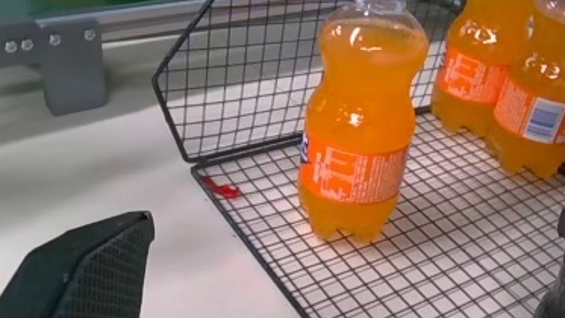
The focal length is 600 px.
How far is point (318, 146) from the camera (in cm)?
33.3
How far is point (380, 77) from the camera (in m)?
0.302
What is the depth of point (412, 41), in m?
0.304
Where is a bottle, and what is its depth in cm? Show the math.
Position in the image: (359, 108)
Edge pixels: (315, 88), (411, 105)
Size in the image = sqrt((411 - 315)^2 + (105 - 88)^2) = 97 px
Real size: about 5.2 cm
Depth = focal length * real size / size in the image = 600 * 5.2 / 97 = 32.2 cm
